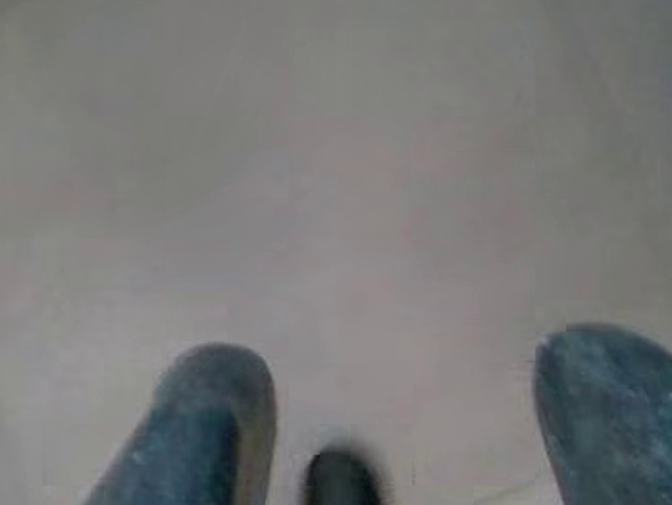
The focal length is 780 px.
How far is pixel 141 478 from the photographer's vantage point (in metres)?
0.062

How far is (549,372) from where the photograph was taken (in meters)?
0.094

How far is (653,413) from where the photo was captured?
7.2cm

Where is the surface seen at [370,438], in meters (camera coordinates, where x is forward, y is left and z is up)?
(0.652, -0.029, -0.158)

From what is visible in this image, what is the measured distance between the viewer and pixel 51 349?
2.224 feet

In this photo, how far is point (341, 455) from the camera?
0.649 meters

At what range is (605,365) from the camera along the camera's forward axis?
0.265 ft

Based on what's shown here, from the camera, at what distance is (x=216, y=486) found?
0.205ft

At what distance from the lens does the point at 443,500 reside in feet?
2.095

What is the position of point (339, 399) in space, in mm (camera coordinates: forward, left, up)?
(660, -3, -126)

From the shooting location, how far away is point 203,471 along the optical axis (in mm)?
63

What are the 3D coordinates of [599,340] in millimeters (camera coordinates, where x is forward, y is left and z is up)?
(86, -29, -10)
